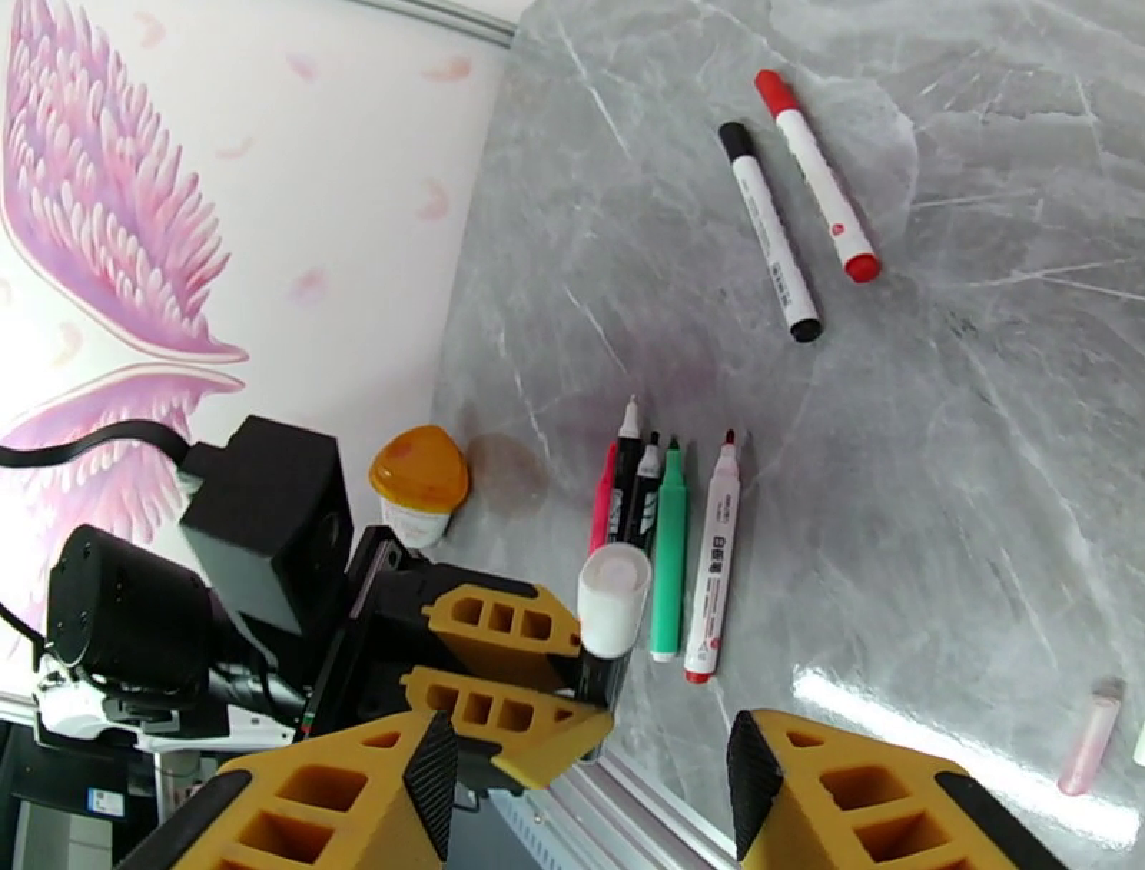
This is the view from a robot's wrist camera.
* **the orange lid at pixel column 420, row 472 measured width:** 8.8 centimetres.
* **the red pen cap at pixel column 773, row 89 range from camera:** 27.6 centimetres.
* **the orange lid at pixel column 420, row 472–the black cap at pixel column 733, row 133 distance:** 40.3 centimetres.
